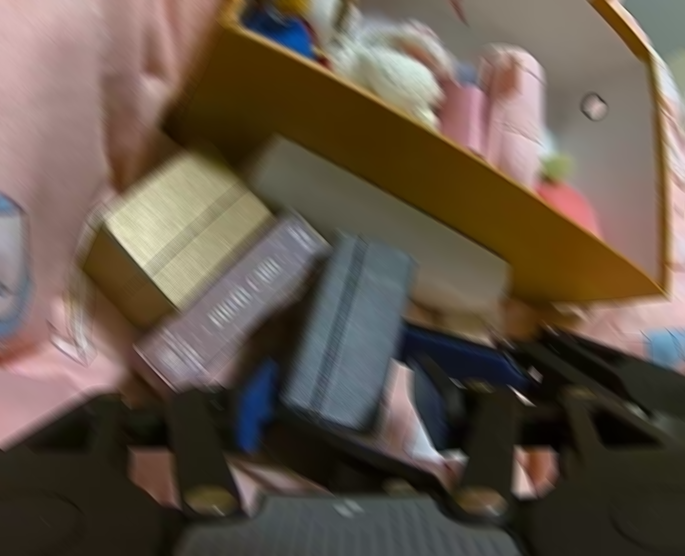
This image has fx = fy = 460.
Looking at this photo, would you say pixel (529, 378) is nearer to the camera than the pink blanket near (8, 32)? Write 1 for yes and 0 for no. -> 0
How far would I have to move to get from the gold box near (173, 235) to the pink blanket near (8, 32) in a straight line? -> approximately 91 millimeters
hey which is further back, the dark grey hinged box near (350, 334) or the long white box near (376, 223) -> the long white box
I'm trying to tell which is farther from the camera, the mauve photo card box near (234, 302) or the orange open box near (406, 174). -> the orange open box
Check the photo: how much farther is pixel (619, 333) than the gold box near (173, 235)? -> approximately 145 millimeters
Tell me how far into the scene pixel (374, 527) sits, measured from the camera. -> approximately 57 millimeters
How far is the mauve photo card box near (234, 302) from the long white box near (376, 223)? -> approximately 80 millimeters
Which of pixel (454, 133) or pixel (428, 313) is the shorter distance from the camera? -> pixel (454, 133)
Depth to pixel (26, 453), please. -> approximately 62 millimeters
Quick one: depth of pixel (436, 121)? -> approximately 233 millimeters
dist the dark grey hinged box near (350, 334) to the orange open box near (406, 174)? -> approximately 78 millimeters
